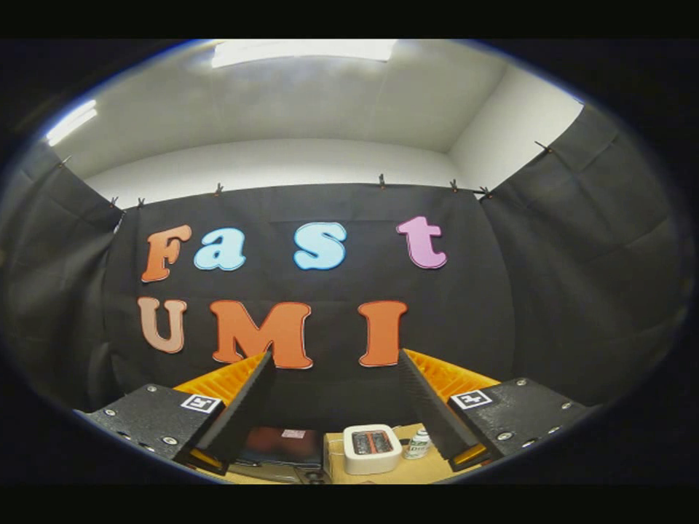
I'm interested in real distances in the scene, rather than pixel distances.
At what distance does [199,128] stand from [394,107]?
177.7 cm

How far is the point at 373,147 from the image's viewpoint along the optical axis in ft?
6.585

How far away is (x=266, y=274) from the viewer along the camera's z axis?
2.712 feet

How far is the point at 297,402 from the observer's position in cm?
65.3

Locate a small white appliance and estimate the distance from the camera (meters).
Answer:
[372,448], 0.332 meters

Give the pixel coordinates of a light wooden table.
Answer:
[335,466]

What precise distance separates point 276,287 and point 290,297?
0.219 ft

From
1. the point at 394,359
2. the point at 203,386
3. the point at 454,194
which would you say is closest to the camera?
the point at 203,386

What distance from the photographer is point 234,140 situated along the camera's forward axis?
5.909 feet

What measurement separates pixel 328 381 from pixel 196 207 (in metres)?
1.031

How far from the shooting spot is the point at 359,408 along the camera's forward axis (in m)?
0.663

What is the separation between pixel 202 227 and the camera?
88.9 cm

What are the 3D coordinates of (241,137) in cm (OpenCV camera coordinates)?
(-99.4, -136.9, 179.6)

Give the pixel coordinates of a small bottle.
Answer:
[419, 443]

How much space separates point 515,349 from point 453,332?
363mm

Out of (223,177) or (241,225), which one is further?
(223,177)

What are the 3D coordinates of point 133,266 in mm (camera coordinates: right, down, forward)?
(-1027, 6, 788)

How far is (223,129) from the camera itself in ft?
5.373

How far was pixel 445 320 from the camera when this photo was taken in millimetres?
817

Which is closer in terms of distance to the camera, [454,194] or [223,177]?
[454,194]
